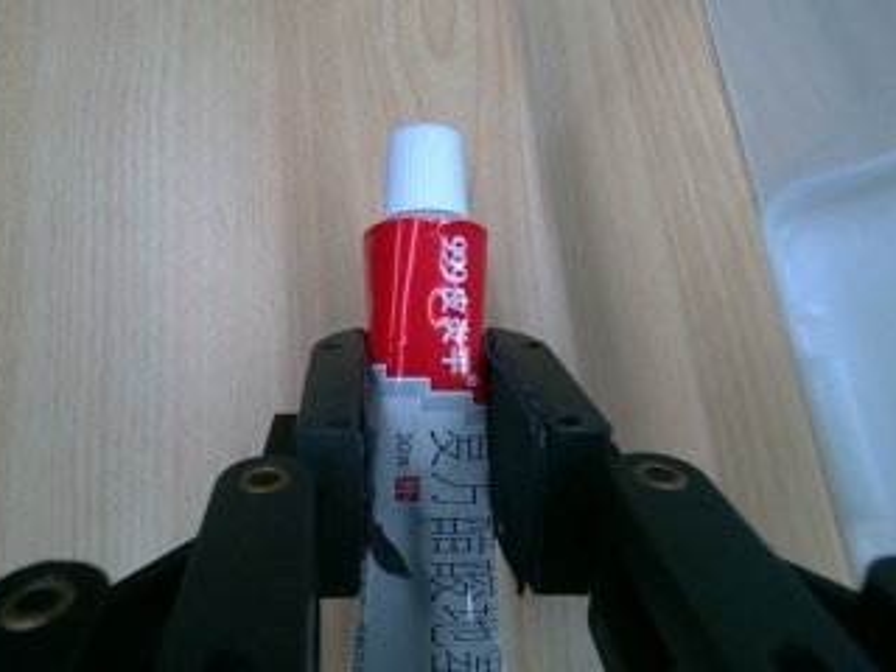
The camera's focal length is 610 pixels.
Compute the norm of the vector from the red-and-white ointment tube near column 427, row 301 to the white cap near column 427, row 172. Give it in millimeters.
24
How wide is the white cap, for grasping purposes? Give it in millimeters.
13
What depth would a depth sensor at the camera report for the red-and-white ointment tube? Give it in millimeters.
93
